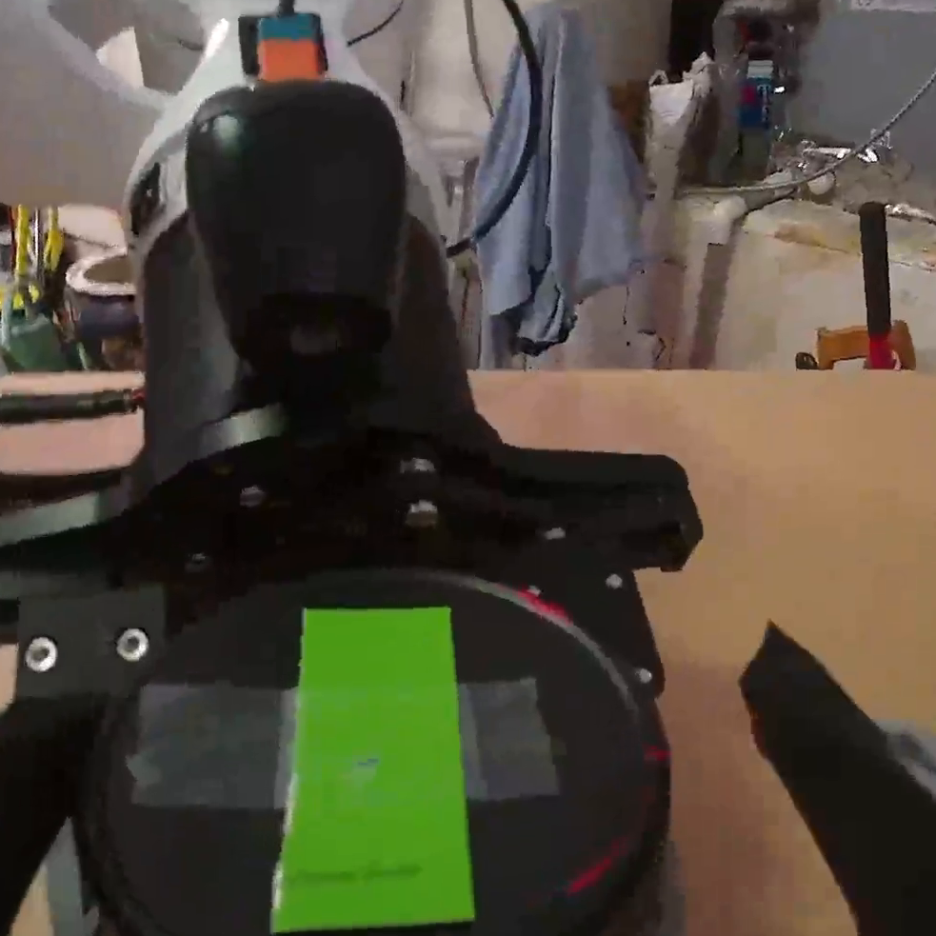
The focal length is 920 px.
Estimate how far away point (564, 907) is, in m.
0.087
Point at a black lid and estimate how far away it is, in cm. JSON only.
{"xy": [565, 780], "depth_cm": 9.8}
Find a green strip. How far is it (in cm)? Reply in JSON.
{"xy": [378, 786], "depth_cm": 9.7}
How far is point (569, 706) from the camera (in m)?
0.106
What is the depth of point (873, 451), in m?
0.331
